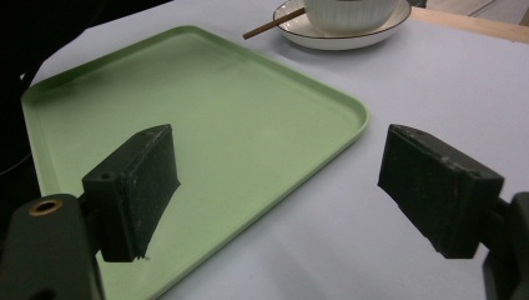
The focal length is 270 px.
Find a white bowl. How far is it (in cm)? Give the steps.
Pixel: (344, 16)
Endpoints: (308, 17), (388, 17)
Apparent size = 388 - 308 = 80 px
Actual size ≈ 9.9 cm
Depth = focal length * actual size / apparent size = 270 * 9.9 / 80 = 33.4 cm
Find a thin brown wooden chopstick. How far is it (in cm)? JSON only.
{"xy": [278, 20], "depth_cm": 36.2}
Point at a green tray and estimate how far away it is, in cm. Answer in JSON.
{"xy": [263, 123], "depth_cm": 26.8}
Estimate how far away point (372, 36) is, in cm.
32.3
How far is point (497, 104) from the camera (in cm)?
24.8
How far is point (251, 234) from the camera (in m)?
0.190
